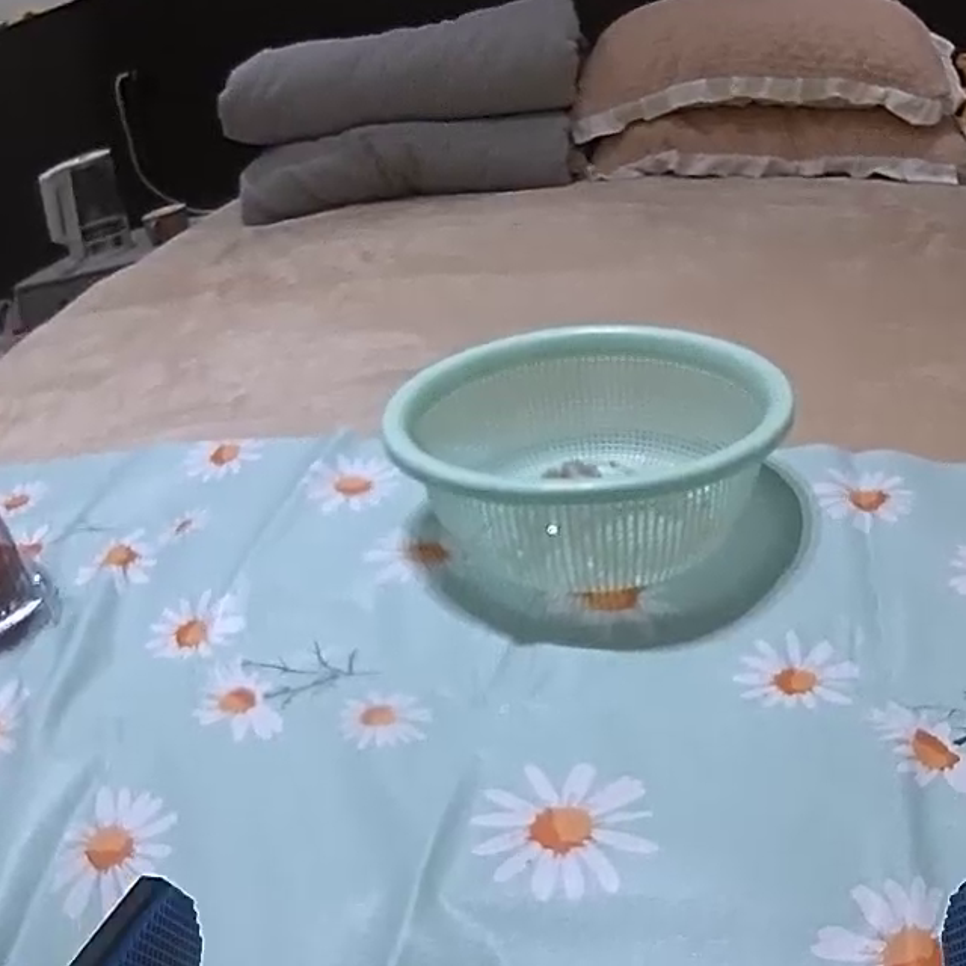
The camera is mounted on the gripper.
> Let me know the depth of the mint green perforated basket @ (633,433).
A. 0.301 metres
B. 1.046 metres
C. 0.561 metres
C. 0.561 metres
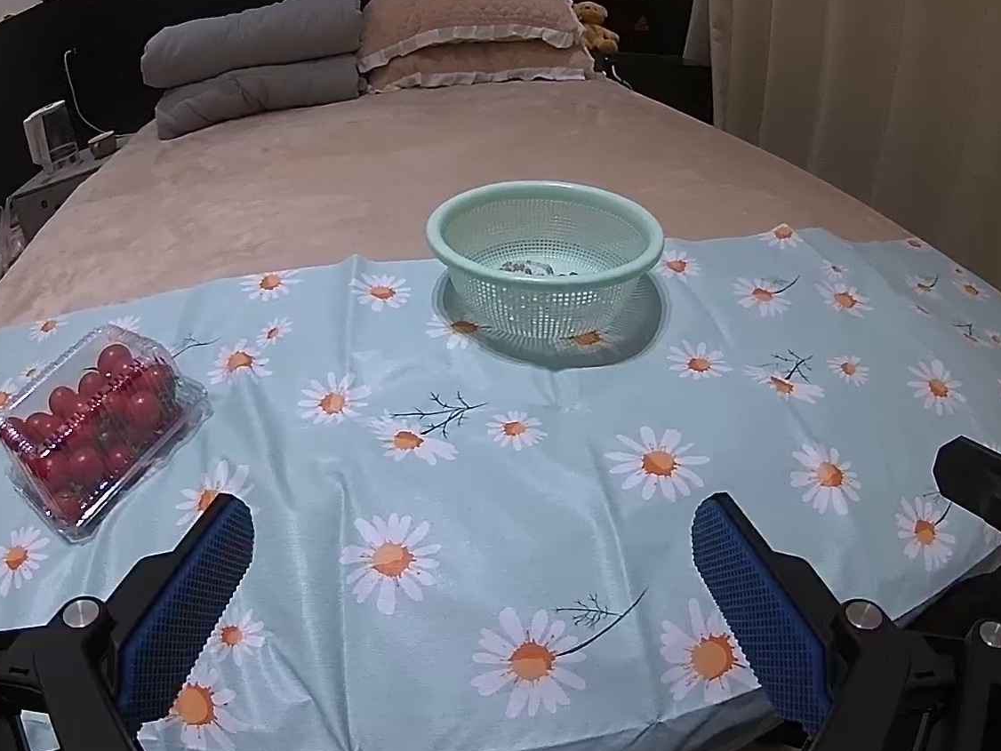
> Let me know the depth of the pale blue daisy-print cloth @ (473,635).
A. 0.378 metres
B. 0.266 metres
B. 0.266 metres
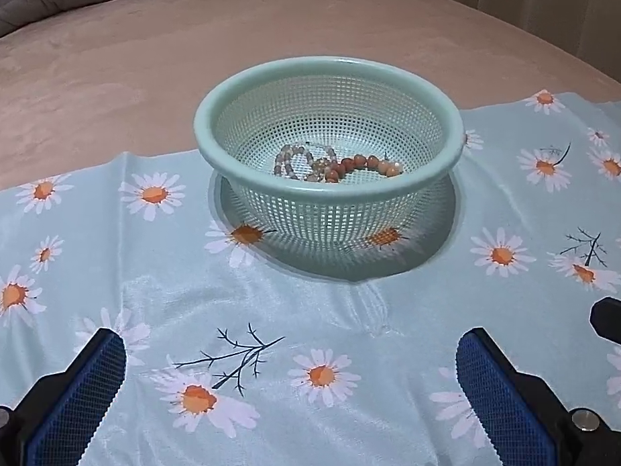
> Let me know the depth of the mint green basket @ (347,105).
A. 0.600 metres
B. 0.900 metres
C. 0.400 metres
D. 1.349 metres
C. 0.400 metres
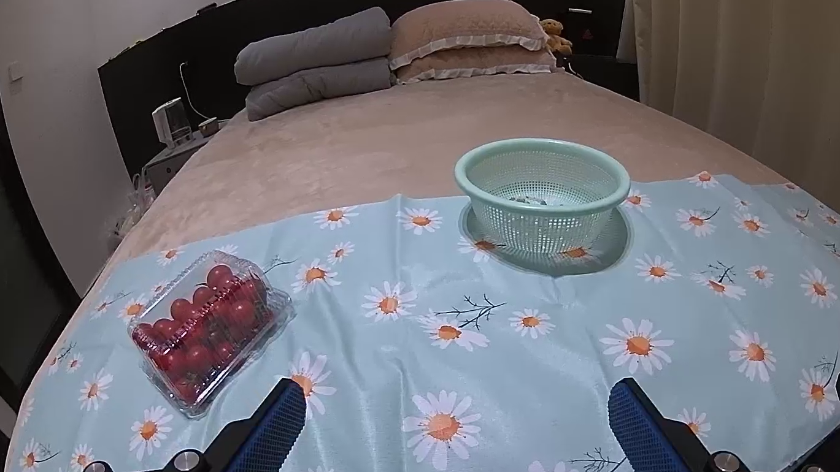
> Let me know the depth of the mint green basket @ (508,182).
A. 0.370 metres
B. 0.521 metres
B. 0.521 metres
